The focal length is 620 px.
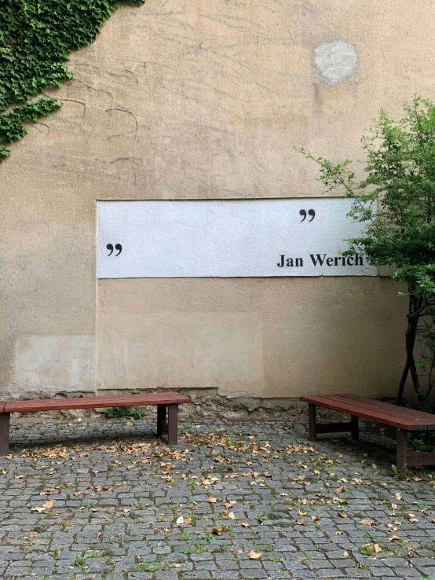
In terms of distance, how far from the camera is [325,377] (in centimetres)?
731

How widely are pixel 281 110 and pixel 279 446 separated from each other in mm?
3901

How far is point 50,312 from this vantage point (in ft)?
23.7

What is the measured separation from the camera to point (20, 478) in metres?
5.17

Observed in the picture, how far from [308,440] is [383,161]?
3003mm

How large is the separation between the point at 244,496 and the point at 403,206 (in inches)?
126

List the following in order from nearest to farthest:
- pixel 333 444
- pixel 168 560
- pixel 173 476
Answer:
pixel 168 560 → pixel 173 476 → pixel 333 444

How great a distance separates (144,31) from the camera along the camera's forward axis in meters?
7.38

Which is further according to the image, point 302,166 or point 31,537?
point 302,166

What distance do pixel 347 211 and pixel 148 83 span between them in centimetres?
283

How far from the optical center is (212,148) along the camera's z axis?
7.34m

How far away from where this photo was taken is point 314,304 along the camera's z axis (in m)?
7.31

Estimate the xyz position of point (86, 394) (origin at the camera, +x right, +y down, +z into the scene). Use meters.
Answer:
(-1.54, 1.22, 7.23)

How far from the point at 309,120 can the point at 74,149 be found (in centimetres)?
282

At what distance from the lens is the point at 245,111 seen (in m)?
7.37

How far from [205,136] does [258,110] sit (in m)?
0.71

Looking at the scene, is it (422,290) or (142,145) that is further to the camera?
(142,145)

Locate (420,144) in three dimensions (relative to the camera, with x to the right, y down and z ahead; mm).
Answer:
(1989, -1428, 6031)

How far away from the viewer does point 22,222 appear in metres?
7.24

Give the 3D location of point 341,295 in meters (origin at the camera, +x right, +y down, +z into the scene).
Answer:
(1.47, 0.07, 7.32)

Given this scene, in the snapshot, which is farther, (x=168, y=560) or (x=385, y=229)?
(x=385, y=229)

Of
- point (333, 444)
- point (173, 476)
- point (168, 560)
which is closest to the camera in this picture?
point (168, 560)

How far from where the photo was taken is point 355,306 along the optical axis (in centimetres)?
732
